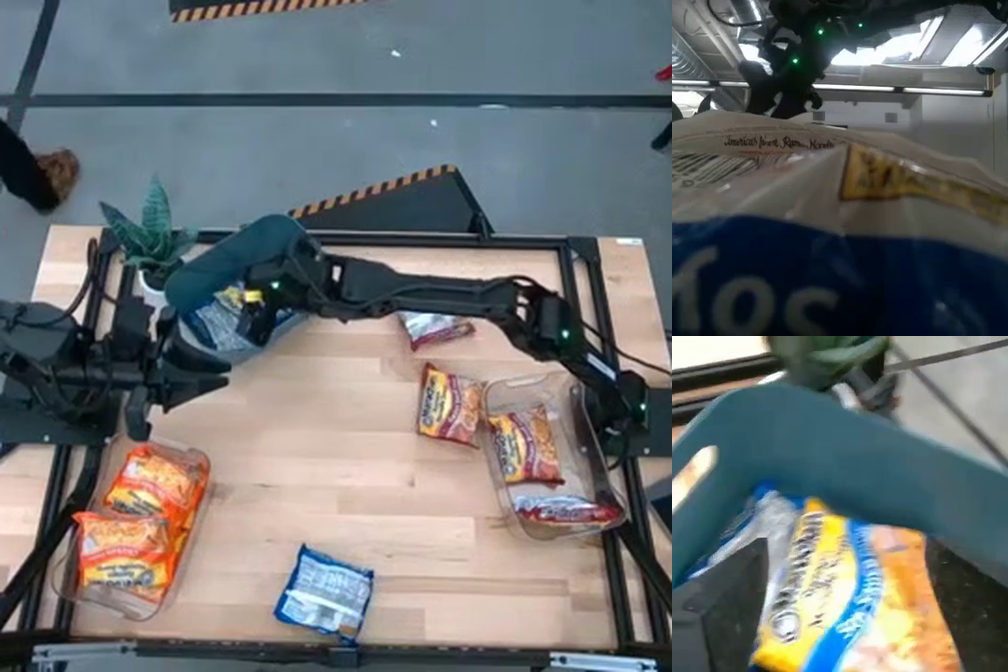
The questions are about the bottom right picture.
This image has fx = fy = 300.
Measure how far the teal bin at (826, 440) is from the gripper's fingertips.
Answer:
151 millimetres, roughly.
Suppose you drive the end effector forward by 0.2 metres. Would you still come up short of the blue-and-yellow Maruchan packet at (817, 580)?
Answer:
No
